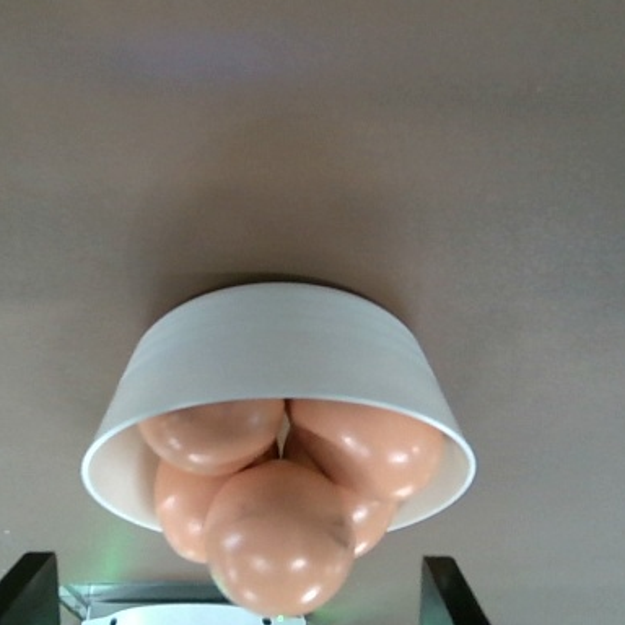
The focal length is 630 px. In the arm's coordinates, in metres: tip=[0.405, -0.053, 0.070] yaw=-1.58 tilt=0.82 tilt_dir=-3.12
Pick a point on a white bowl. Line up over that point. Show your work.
White bowl: at (253, 339)
Spot straight below the gripper: (245, 570)
Error right in the picture ≈ 0.005 m
Error up in the picture ≈ 0.039 m
Picture right, in the arm's axes = (cos(yaw), sin(yaw)) = (cos(-1.58), sin(-1.58)) = (-0.009, -1.000)
Picture up, in the arm's axes = (-sin(yaw), cos(yaw)) = (1.000, -0.009)
Move = error right × picture right + error up × picture up = 0.005 × (-0.009, -1.000) + 0.039 × (1.000, -0.009) = (0.039, -0.005) m
New position = tip + move = (0.405, -0.053) + (0.039, -0.005) = (0.444, -0.058) m
Distance to move = √(0.039² + (-0.005)²) = 0.039 m
Lined up before moving (within 0.02 m)? 0.039 ≥ 0.02, so no
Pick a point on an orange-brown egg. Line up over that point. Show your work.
Orange-brown egg: at (280, 554)
Spot straight below the gripper: (245, 570)
Error right in the picture ≈ 0.010 m
Error up in the picture ≈ 0.006 m
Picture right, in the arm's axes = (cos(yaw), sin(yaw)) = (cos(-1.58), sin(-1.58)) = (-0.009, -1.000)
Picture up, in the arm's axes = (-sin(yaw), cos(yaw)) = (1.000, -0.009)
Move = error right × picture right + error up × picture up = 0.010 × (-0.009, -1.000) + 0.006 × (1.000, -0.009) = (0.006, -0.010) m
New position = tip + move = (0.405, -0.053) + (0.006, -0.010) = (0.411, -0.063) m
Distance to move = √(0.006² + (-0.010)²) = 0.012 m
Lined up before moving (within 0.02 m)? 0.012 < 0.02, so yes
